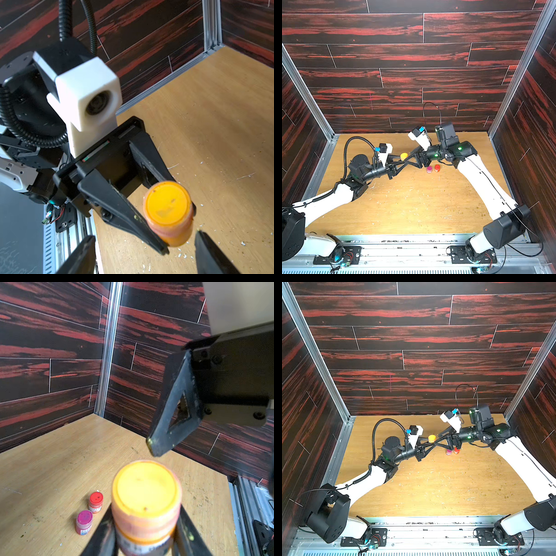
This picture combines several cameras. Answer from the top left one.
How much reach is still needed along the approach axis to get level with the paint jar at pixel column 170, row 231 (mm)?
13 millimetres
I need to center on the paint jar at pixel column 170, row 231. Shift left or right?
right
